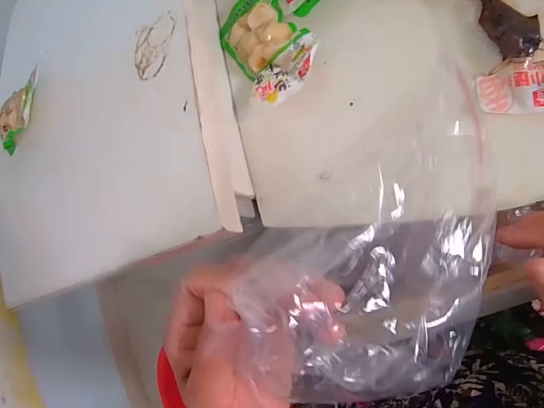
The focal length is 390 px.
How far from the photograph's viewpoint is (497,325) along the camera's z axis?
0.39 meters

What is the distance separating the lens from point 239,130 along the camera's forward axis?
0.35 meters

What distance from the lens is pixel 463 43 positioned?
270 millimetres

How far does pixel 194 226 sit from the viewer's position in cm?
24.5

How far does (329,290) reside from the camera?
0.17 metres

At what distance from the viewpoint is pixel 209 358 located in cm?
17.4

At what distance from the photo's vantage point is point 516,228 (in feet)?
0.75

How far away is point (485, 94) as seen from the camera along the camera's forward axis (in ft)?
0.85

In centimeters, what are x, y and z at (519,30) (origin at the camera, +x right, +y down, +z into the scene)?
(18.3, -13.7, 23.5)

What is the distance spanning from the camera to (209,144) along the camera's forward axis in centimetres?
25.1
